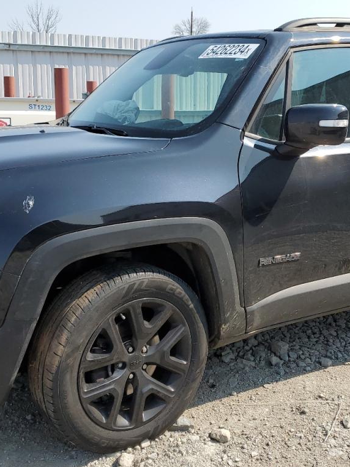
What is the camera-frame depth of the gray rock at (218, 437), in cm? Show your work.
Edges: (208, 435), (231, 435)
Physical size across the line of sight ≈ 10.7 cm
Apparent size = 231 − 208 = 23 px
Focal length ≈ 640 px
Depth = focal length × physical size / apparent size = 640 × 10.7 / 23 = 297.7 cm
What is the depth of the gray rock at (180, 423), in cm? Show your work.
Edges: (171, 426), (193, 427)
Physical size across the line of sight ≈ 10.6 cm
Apparent size = √((193 − 171)² + (427 − 426)²) = 22 px
Depth = focal length × physical size / apparent size = 640 × 10.6 / 22 = 308.4 cm
